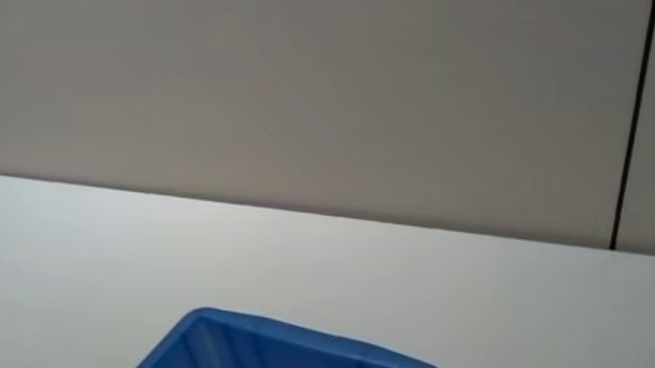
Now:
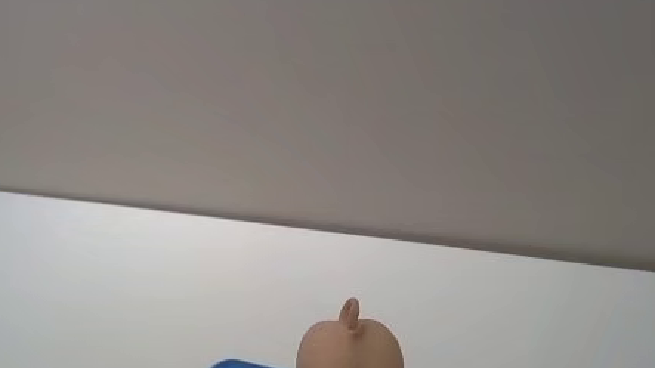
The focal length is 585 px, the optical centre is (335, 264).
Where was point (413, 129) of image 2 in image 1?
[379, 111]
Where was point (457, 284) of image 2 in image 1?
[416, 258]
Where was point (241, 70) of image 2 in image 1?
[219, 51]
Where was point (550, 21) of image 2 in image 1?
[506, 12]
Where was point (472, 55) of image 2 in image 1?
[436, 42]
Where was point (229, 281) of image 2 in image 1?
[199, 254]
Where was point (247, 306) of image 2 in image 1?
[216, 276]
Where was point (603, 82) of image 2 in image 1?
[551, 69]
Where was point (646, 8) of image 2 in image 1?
[588, 3]
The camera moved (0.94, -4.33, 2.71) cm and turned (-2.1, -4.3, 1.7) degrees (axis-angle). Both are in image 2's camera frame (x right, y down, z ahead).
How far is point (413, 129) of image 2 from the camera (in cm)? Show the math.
In image 1: (379, 111)
Lens distortion: small
Without the rotation = (379, 111) rotated by (2.1, 4.3, -1.7) degrees = (419, 85)
Disparity in y = 85 - 129 = -44 px
Pixels from centre = 85 - 264 = -179 px
Depth = (focal length * move down - pixels from centre * move ahead) / disparity = (585 * (-4.33) - (-179) * 2.71) / (-44) = (-2533.05 - (-485.09)) / (-44) = -2047.96 / (-44) = 46.5 cm
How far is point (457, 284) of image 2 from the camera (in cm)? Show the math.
In image 1: (416, 258)
Lens distortion: small
Without the rotation = (416, 258) rotated by (2.1, 4.3, -1.7) degrees = (461, 233)
Disparity in y = 233 - 284 = -51 px
Pixels from centre = 233 - 264 = -31 px
Depth = (focal length * move down - pixels from centre * move ahead) / disparity = (585 * (-4.33) - (-31) * 2.71) / (-51) = (-2533.05 - (-84.01)) / (-51) = -2449.04 / (-51) = 48.0 cm
